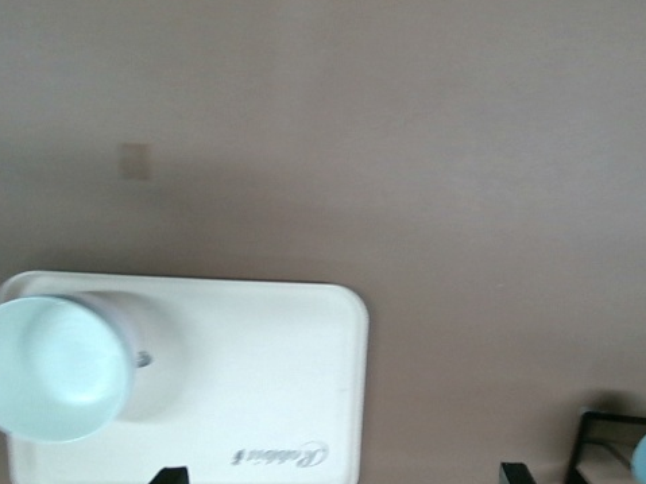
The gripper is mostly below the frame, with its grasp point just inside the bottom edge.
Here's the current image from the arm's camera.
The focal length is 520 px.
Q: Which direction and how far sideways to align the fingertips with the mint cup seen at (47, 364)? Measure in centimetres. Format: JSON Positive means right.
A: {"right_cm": -27.1}
